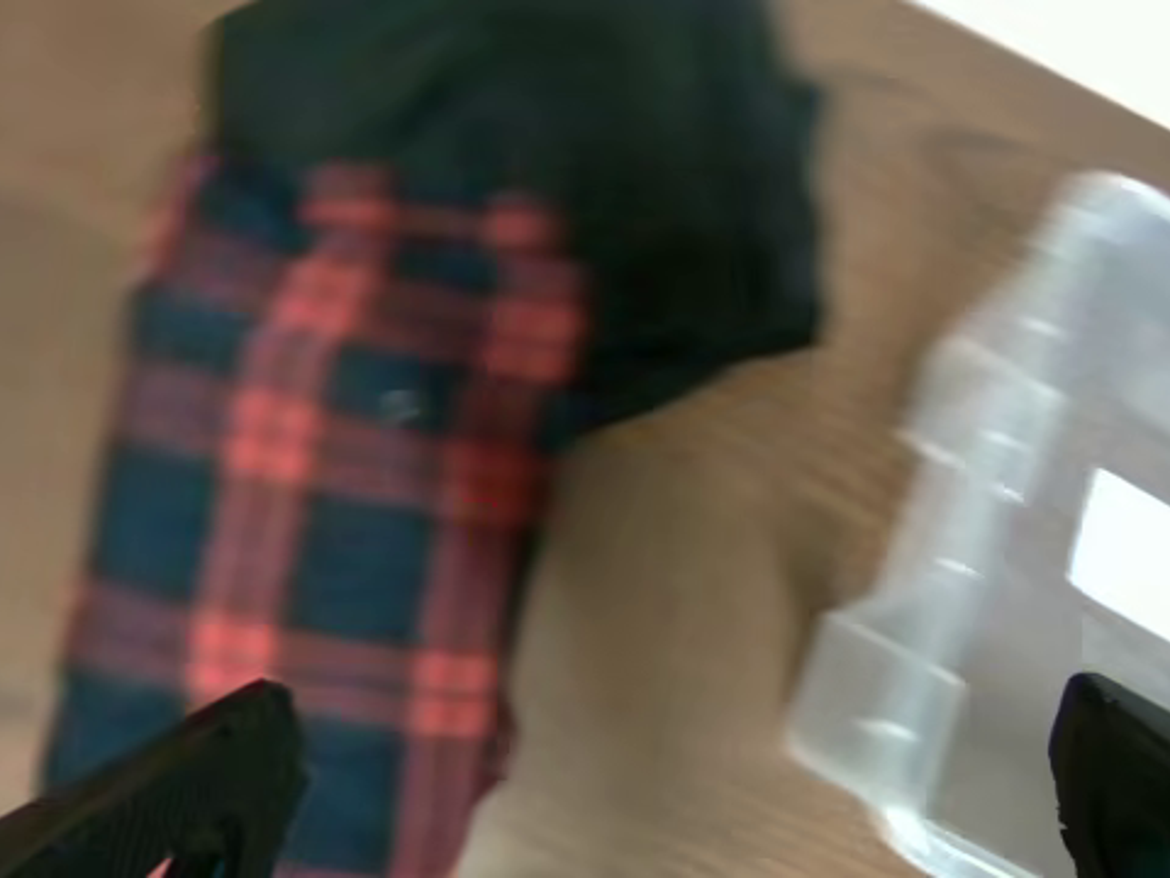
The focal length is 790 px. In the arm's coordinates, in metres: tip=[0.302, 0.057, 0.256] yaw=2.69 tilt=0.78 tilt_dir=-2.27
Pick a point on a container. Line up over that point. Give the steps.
Container: pixel (1166, 532)
Spot straight below the gripper: (508, 692)
Offset right in the picture ≈ 0.349 m
Offset up in the picture ≈ 0.086 m
Picture right, in the arm's axes = (cos(yaw), sin(yaw)) = (cos(2.69), sin(2.69)) = (-0.900, 0.436)
Picture up, in the arm's axes = (-sin(yaw), cos(yaw)) = (-0.436, -0.900)
Move = offset right · picture right + offset up · picture up = 0.349 · (-0.900, 0.436) + 0.086 · (-0.436, -0.900) = (-0.352, 0.075) m
New position = tip + move = (0.302, 0.057) + (-0.352, 0.075) = (-0.050, 0.132) m
Distance to move = √((-0.352)² + 0.075²) = 0.360 m
Lined up before the move (within 0.02 m)? 0.360 ≥ 0.02, so no
